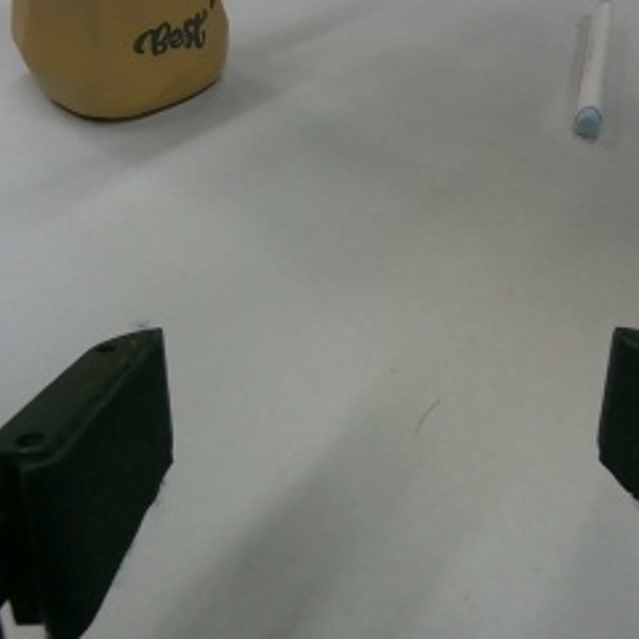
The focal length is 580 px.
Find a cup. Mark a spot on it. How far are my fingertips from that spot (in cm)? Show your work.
Where the fingertips would meet: at (389, 358), depth ≈ 11.4 cm
Cup: at (121, 51), depth ≈ 21.0 cm
Ahead = object depth - fingertip depth = 21.0 - 11.4 = 9.6 cm
Right of the fingertips ≈ -9.0 cm
Down from the fingertips ≈ -10.5 cm
Total distance = √(ahead² + right² + down²) = √(9.6² + (-9.0)² + (-10.5)²) = 16.8 cm
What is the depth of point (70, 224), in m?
0.20
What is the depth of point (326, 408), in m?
0.17
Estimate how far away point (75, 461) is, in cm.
6.6
